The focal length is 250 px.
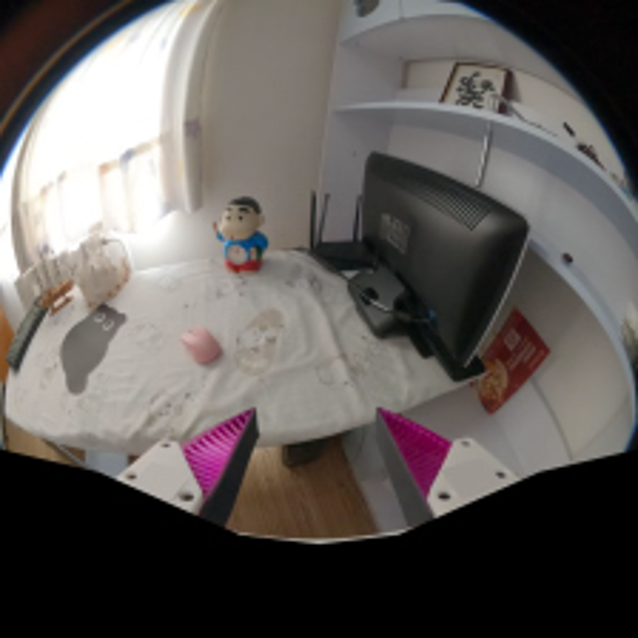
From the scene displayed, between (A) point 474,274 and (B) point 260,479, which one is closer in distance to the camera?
(A) point 474,274

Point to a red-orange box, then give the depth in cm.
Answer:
[514, 360], 53.1 cm

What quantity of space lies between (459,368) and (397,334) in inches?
7.22

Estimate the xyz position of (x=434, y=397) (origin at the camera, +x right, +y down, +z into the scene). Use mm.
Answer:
(259, 178, 499)

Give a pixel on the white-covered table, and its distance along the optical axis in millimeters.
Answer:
(172,400), 397 millimeters

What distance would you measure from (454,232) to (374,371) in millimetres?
322

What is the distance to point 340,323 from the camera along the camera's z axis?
0.616 meters

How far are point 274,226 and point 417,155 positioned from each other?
654 mm

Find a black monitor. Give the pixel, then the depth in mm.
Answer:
(437, 252), 411 mm

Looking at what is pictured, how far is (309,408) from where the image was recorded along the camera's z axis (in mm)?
435

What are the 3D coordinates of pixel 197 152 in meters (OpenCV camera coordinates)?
(-0.421, -0.574, 0.640)

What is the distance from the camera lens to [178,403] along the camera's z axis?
39.5 centimetres

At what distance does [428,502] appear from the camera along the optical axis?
60 millimetres

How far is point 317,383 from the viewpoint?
480 millimetres

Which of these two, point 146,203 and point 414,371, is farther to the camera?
point 146,203

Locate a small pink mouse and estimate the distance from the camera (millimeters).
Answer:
[200, 346], 467 millimeters

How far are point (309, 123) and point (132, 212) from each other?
73.6 centimetres

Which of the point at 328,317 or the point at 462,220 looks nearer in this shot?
the point at 462,220

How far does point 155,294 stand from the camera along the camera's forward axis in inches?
24.00

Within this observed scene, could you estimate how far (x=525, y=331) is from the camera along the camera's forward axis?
487mm

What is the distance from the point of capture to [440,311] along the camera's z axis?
0.458m
